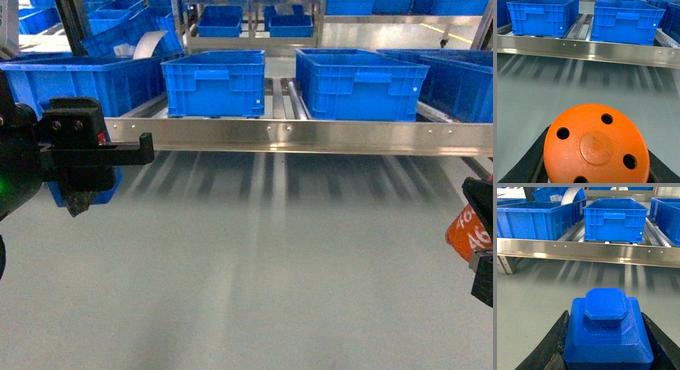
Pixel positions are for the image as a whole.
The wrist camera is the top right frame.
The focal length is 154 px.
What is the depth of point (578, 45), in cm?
76.7
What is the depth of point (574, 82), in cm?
110.3
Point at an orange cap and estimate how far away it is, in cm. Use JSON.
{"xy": [596, 144], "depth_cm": 6.6}
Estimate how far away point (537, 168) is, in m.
0.066
